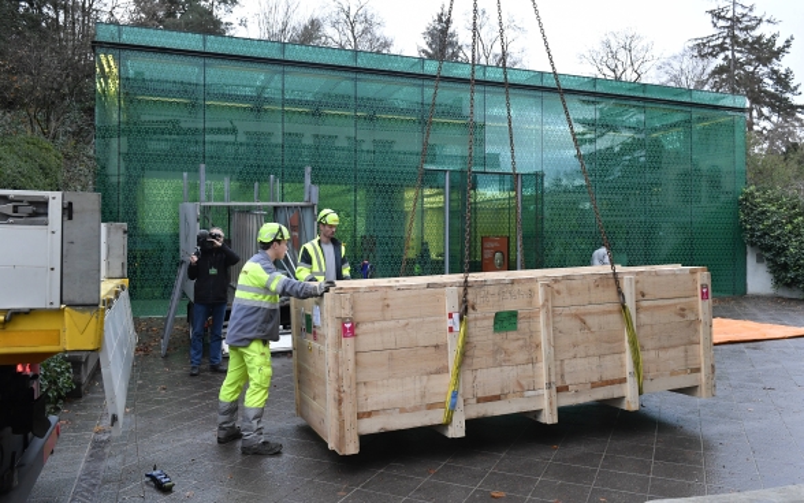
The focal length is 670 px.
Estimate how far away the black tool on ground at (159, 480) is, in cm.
491.6
